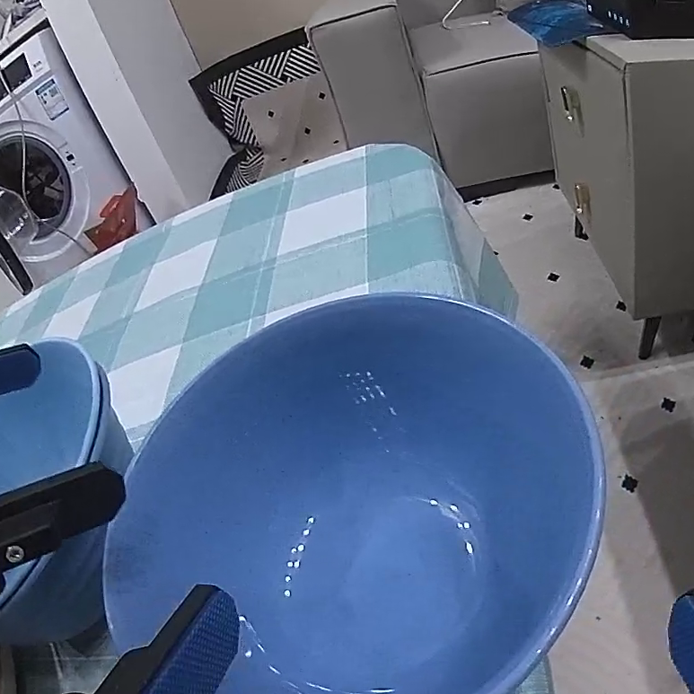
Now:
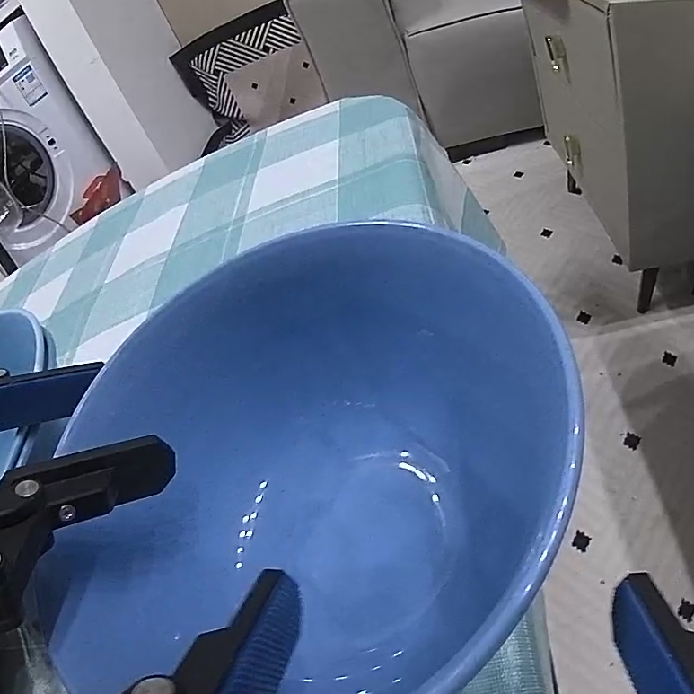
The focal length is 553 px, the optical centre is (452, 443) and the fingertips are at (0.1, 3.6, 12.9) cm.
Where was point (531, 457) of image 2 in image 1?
[557, 509]
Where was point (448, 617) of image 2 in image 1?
[477, 646]
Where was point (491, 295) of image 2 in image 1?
[518, 363]
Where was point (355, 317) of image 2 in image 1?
[388, 379]
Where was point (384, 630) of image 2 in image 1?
[416, 655]
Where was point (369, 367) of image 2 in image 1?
[402, 424]
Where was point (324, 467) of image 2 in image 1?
[366, 511]
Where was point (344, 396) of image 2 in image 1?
[385, 448]
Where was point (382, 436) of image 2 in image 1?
[413, 484]
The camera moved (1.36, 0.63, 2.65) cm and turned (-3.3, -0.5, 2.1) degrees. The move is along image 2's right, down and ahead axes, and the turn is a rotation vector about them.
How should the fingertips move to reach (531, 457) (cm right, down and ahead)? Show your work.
In image 1: (557, 509)
Lens distortion: small
Corrected for the turn = (557, 509) rotated by (3.3, 0.5, -2.1) degrees = (563, 473)
Parallax in x = 563 - 531 = 32 px
Pixels from centre = 563 - 452 = 111 px
Depth = (focal length × move right - pixels from centre × move ahead) / parallax = (553 × 1.36 - 111 × 2.65) / 32 = (752.08 - 294.15) / 32 = 457.93 / 32 = 14.3 cm
Right of the camera = (x - centre x) × depth / focal length = (531 - 452) × 14.3 / 553 = 2.0 cm
Down from the camera = (y - centre y) × depth / focal length = (457 - 443) × 14.3 / 553 = 0.4 cm
From the fingertips = (right, down, depth) - fingertips = (2.0, 0.4, 14.3) - (0.1, 3.6, 12.9) = (1.9, -3.2, 1.4) cm
Would closing now pinch that exact spot? no
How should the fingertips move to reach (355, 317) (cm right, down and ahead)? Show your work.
In image 1: (388, 379)
Lens distortion: too large to triangulate
Depth ≈ 17.7 cm
Right of the camera = (x - centre x) × depth / focal length = (355 - 452) × 17.7 / 553 = -3.1 cm
Down from the camera = (y - centre y) × depth / focal length = (317 - 443) × 17.7 / 553 = -4.0 cm
From the fingertips = (right, down, depth) - fingertips = (-3.1, -4.0, 17.7) - (0.1, 3.6, 12.9) = (-3.2, -7.6, 4.8) cm
Would closing now pinch that exact spot? no
